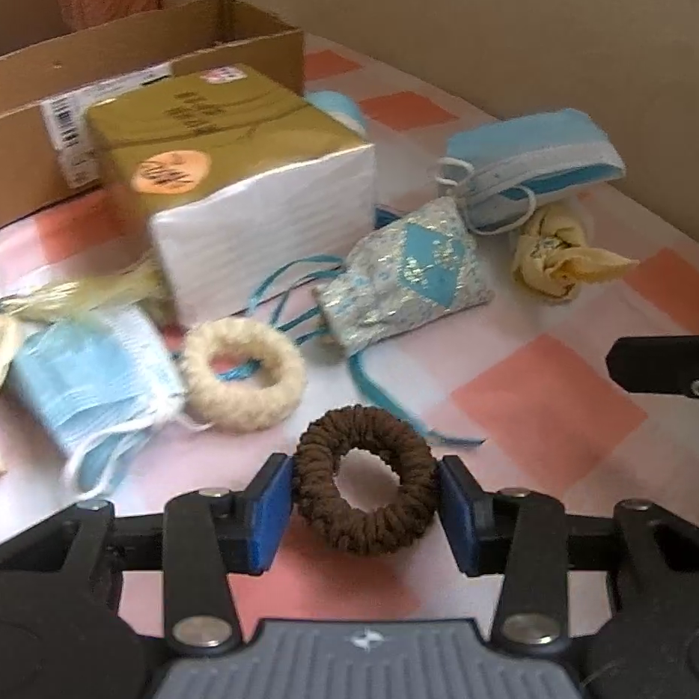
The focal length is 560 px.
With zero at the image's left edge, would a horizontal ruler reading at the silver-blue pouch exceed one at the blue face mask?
yes
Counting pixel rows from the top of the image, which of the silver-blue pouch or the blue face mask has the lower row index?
the silver-blue pouch
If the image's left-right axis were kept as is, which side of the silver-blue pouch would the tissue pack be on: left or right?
left
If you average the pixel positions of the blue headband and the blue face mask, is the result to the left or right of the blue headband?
left
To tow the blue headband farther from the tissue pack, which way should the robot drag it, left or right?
right
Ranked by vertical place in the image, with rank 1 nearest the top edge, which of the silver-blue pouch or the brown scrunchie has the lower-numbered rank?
the silver-blue pouch
